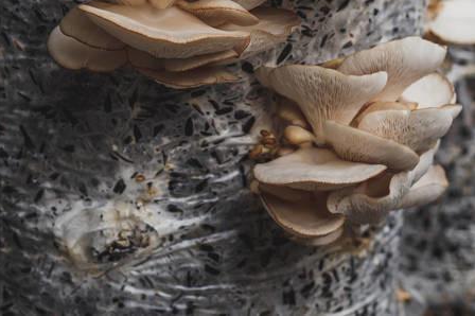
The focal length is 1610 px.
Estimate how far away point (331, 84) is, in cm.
70.2
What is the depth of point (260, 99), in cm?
74.7
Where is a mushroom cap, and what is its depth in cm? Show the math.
Pixel: (163, 31)
Endpoints: (81, 10), (245, 46)
Span in the image = √((245 - 81)² + (46 - 10)²) = 168 px
True span ≈ 6.8 cm
Distance = focal length × true span / span in the image = 1610 × 6.8 / 168 = 65.2 cm
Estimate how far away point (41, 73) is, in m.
0.732
